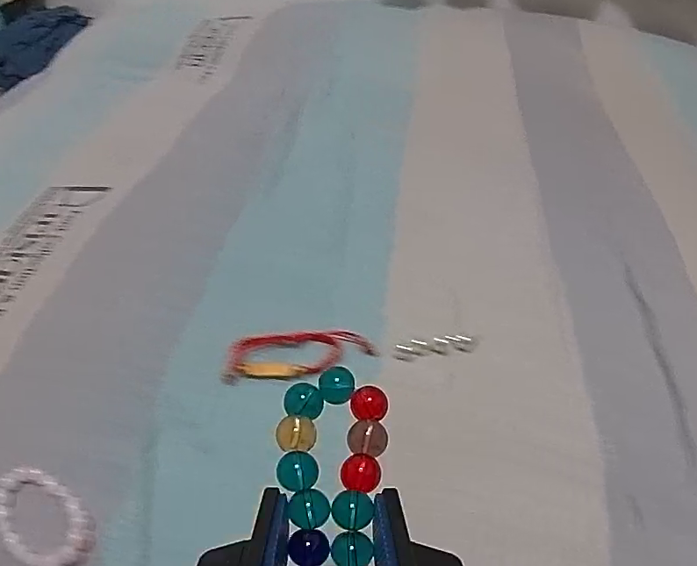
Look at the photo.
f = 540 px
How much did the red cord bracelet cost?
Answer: I can't tell what the red cord bracelet cost from a photo.
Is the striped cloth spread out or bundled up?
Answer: The striped cloth is spread out, with a few wrinkles.
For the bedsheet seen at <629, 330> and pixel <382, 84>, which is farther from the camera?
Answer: Pixel <382, 84>.
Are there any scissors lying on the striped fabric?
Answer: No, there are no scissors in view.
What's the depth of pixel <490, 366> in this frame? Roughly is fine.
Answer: 361 millimeters.
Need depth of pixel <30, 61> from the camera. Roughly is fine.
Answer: 970 millimeters.
